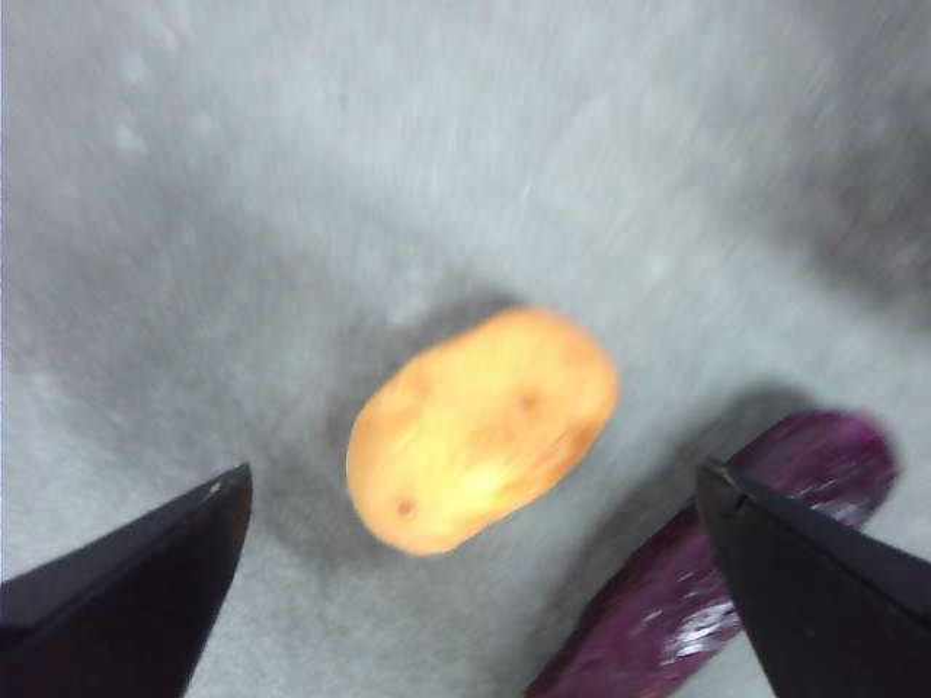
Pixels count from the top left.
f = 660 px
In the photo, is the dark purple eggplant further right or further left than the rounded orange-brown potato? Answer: right
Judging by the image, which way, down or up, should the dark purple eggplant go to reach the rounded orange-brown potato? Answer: up
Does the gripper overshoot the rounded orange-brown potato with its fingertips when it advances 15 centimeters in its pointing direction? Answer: Yes.
